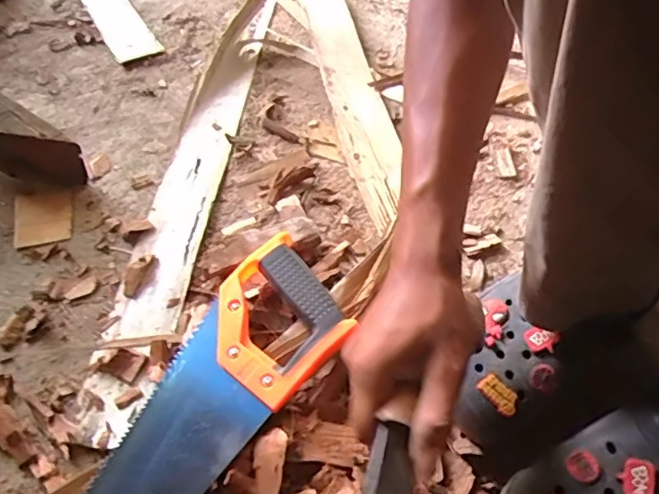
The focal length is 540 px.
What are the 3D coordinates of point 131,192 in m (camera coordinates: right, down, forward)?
(-0.217, -0.060, 0.585)

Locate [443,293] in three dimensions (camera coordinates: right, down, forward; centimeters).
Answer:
(7.1, 2.9, 33.5)

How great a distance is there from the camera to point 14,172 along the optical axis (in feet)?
1.84

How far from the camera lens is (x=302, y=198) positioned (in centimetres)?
58.3

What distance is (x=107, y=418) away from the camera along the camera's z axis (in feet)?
1.44

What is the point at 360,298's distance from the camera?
0.49m

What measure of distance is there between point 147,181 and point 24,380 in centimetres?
23.5

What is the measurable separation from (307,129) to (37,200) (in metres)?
0.31

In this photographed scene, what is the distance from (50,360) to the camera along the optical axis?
0.47 meters

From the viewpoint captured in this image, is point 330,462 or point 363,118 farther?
point 363,118

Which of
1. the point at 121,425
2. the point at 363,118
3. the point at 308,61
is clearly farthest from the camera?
the point at 308,61

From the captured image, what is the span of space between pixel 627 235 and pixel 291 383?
0.852 feet

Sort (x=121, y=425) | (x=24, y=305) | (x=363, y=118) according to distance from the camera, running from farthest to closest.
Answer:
1. (x=363, y=118)
2. (x=24, y=305)
3. (x=121, y=425)

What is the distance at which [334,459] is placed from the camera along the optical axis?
415mm

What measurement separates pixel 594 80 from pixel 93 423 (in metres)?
0.43

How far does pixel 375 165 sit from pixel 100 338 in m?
0.34

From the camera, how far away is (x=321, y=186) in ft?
1.95

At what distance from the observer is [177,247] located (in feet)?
1.77

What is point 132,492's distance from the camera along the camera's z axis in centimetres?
39.3

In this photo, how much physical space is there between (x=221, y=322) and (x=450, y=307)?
8.22 inches

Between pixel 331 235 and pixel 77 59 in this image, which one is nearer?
pixel 331 235

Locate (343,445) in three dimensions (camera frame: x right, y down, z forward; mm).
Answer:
(11, 152, 419)
